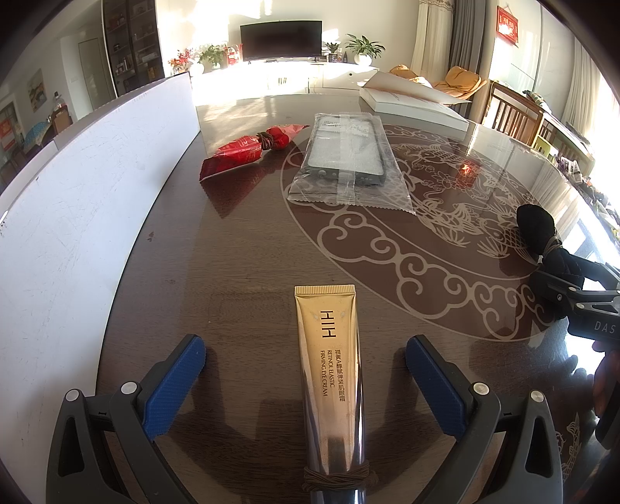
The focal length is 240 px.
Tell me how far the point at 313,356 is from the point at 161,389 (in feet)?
0.221

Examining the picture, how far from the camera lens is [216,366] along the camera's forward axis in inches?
4.35

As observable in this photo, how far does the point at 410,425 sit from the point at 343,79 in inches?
114.15

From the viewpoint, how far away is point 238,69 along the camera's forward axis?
1.837 meters

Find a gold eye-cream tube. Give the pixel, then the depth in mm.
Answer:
(328,372), 98 mm

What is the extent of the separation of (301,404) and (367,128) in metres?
0.293

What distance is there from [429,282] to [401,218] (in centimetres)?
6.0

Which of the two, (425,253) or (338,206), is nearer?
(425,253)

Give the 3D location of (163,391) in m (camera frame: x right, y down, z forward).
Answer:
(-0.050, 0.045, 0.066)

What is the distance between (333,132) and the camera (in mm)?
241

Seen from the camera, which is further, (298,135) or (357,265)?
(298,135)

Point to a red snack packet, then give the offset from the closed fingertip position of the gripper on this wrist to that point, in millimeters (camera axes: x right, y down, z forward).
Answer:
(248, 150), offset (-52, -144, 68)

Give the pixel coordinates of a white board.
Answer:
(78, 201)

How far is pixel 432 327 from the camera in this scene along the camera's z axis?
12.1cm

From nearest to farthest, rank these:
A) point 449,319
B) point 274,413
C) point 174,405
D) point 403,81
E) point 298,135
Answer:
point 174,405
point 274,413
point 449,319
point 298,135
point 403,81

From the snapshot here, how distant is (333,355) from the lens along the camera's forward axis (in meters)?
0.103

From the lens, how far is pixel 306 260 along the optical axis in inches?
5.91

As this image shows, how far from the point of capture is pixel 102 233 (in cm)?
11.8

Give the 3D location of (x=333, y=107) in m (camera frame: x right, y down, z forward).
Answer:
(0.052, -0.280, 0.349)

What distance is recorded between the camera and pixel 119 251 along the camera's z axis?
0.138m
